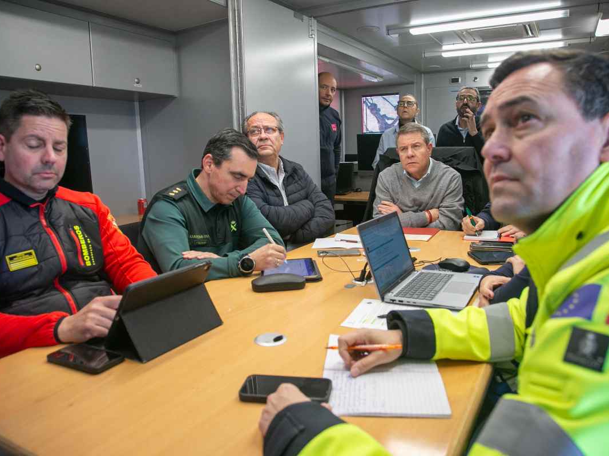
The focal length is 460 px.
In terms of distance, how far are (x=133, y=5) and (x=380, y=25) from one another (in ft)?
8.53

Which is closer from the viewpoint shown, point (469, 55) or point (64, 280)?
point (64, 280)

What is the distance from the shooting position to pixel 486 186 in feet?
10.5

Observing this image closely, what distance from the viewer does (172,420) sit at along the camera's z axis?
34.4 inches

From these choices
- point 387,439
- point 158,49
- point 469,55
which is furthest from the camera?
point 469,55

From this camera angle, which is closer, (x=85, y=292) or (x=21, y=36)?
(x=85, y=292)

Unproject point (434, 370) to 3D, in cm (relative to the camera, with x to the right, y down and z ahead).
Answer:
(29, 32, 103)

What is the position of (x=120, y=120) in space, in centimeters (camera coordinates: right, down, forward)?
(-154, -90, 391)

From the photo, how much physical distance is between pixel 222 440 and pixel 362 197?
4.44 m

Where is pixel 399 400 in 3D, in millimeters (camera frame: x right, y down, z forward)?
(186, 339, 902)

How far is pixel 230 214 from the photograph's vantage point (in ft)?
7.51

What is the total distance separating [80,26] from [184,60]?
2.79 ft

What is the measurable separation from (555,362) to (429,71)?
796 cm

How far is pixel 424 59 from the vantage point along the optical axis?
6.66m

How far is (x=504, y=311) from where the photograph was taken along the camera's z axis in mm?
1144

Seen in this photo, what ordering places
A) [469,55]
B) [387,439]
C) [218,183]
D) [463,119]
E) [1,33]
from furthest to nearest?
[469,55] > [463,119] > [1,33] > [218,183] > [387,439]

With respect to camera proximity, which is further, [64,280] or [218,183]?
[218,183]

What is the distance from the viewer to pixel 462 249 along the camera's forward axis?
2.31 m

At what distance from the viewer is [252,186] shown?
2.95 m

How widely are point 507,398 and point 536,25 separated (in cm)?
537

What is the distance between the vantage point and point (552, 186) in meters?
0.72

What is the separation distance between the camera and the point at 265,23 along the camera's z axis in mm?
3639

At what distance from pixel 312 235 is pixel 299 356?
1984mm
